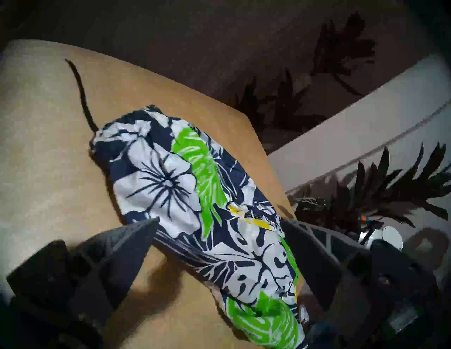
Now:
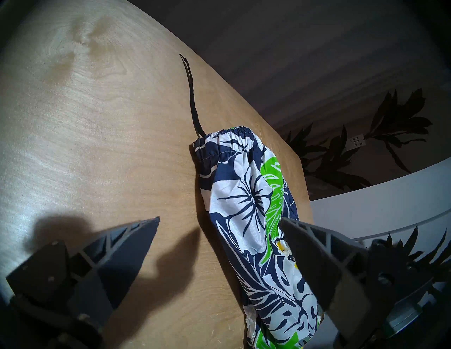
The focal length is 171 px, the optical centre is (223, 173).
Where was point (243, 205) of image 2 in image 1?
[155, 194]
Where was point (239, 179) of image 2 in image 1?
[138, 170]
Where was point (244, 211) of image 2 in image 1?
[158, 199]
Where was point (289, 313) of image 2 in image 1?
[244, 277]
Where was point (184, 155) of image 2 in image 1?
[84, 161]
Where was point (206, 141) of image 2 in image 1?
[95, 142]
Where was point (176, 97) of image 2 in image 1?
[65, 105]
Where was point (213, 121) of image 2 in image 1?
[114, 111]
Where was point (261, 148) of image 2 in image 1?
[165, 125]
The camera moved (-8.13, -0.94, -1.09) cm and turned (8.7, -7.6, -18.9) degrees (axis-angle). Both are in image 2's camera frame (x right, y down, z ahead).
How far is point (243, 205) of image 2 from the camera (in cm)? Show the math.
Same point in image 1: (155, 194)
Lens distortion: small
Without the rotation = (155, 194) rotated by (-8.7, 7.6, 18.9) degrees = (171, 200)
Parallax in x = 171 - 243 = -72 px
Pixels from centre = 171 - 223 = -52 px
Depth = (focal length * move right - pixels from centre * move ahead) / parallax = (171 * (-8.13) - (-52) * (-1.09)) / (-72) = (-1390.23 - 56.68) / (-72) = -1446.91 / (-72) = 20.1 cm
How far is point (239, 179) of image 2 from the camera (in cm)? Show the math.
Same point in image 1: (138, 170)
Lens distortion: small
Without the rotation = (138, 170) rotated by (-8.7, 7.6, 18.9) degrees = (166, 173)
Parallax in x = 166 - 239 = -73 px
Pixels from centre = 166 - 223 = -57 px
Depth = (focal length * move right - pixels from centre * move ahead) / parallax = (171 * (-8.13) - (-57) * (-1.09)) / (-73) = (-1390.23 - 62.13) / (-73) = -1452.36 / (-73) = 19.9 cm
